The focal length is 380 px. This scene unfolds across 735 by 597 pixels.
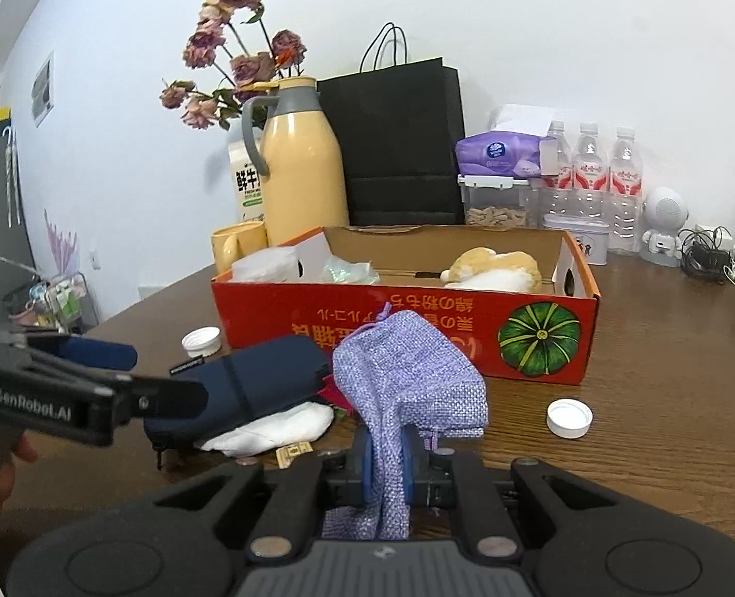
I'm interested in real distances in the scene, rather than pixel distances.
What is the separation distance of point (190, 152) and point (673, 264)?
118.5 cm

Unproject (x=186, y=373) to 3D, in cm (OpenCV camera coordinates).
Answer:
(-13.4, 5.2, 25.8)

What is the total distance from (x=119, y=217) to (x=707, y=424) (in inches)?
64.82

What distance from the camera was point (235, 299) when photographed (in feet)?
1.115

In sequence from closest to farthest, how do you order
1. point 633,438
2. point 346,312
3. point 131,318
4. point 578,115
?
point 633,438
point 346,312
point 131,318
point 578,115

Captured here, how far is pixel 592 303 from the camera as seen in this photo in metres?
0.223

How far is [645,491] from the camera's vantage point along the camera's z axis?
150 millimetres

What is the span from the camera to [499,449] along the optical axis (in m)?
0.206

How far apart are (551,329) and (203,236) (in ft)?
3.431

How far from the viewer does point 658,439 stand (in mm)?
182

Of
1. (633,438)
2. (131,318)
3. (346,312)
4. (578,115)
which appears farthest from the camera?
(578,115)

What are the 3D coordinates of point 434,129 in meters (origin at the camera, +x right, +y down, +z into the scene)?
(0.104, -0.275, 0.574)

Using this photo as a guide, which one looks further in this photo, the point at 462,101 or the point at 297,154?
the point at 462,101

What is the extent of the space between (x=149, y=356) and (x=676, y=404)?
1.664 feet

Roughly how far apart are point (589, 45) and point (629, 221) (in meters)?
0.331

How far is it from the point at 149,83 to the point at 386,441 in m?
1.330

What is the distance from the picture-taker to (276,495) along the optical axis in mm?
70

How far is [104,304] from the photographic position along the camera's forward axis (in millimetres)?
1529

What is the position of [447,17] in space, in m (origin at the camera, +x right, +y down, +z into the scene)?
(0.141, -0.543, 0.579)

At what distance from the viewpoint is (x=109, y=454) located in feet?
0.756

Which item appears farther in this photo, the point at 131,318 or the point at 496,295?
the point at 131,318

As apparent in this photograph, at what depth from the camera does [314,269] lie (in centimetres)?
50.3

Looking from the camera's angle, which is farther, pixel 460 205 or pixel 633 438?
pixel 460 205
